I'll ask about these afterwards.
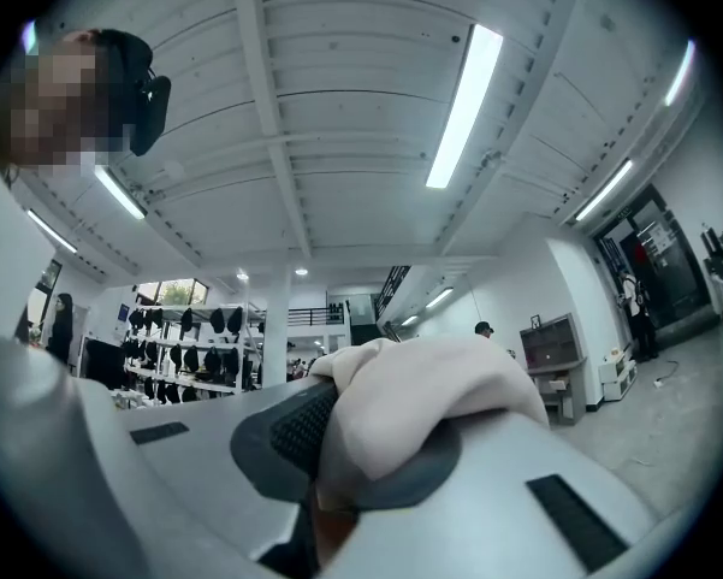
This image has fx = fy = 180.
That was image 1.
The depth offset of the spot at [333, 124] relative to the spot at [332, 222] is -1.07 m.
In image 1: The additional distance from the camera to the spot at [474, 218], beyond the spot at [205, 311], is 0.49 m.
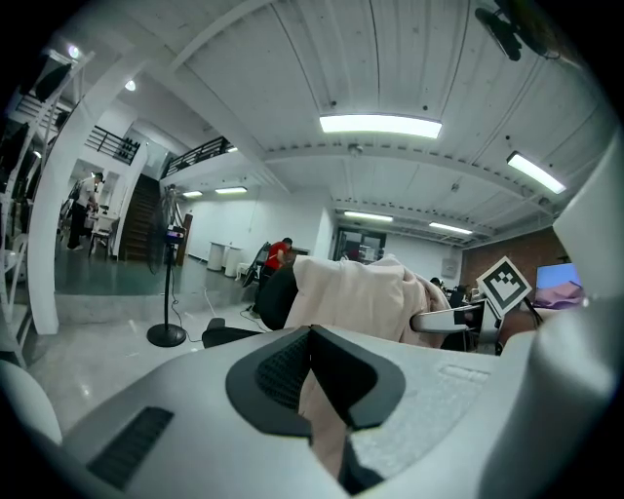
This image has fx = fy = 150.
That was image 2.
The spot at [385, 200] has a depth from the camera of 3.30 m.
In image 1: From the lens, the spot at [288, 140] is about 1.01 m away.
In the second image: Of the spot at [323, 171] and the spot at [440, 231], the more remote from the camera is the spot at [440, 231].
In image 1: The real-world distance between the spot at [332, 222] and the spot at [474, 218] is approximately 1.98 m.
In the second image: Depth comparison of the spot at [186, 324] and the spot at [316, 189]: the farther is the spot at [316, 189].
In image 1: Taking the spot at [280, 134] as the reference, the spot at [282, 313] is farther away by 1.19 m.
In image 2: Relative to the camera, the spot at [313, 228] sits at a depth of 3.32 m.
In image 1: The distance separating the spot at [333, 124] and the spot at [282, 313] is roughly 2.15 m.
